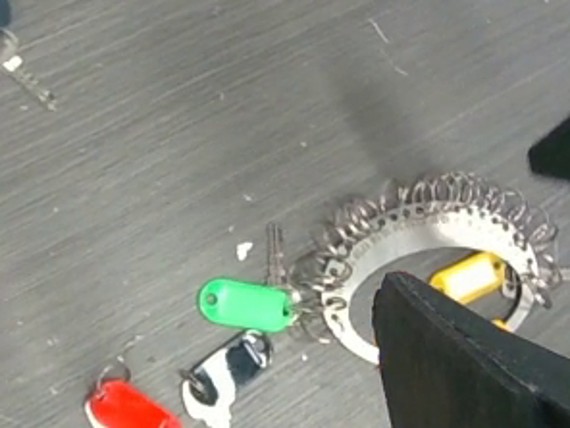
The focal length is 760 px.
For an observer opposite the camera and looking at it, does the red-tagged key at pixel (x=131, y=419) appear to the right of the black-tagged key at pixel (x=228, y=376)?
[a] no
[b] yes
b
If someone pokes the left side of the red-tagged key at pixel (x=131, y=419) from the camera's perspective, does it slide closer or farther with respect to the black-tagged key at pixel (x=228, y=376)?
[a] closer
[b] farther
a
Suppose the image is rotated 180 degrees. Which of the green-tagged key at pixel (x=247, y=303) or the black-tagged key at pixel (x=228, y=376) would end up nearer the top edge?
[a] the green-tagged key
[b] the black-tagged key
b
